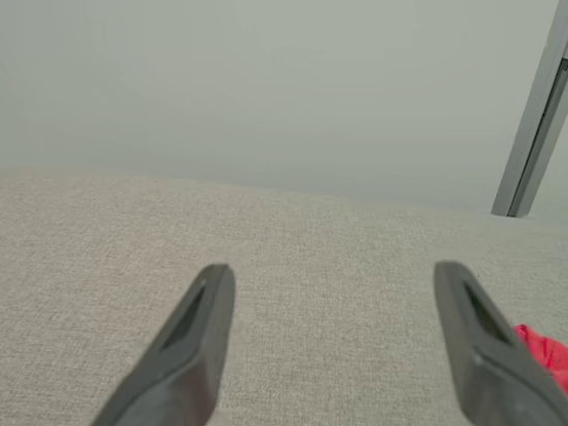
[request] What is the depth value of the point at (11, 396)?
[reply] It's 0.252m away.
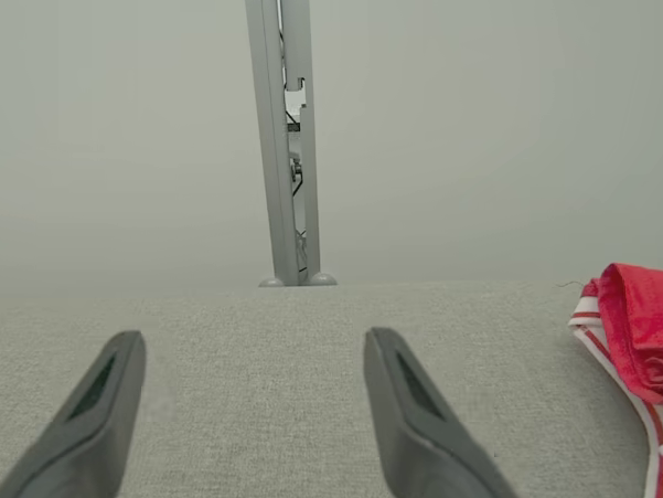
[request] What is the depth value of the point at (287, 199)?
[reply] It's 0.710m away.
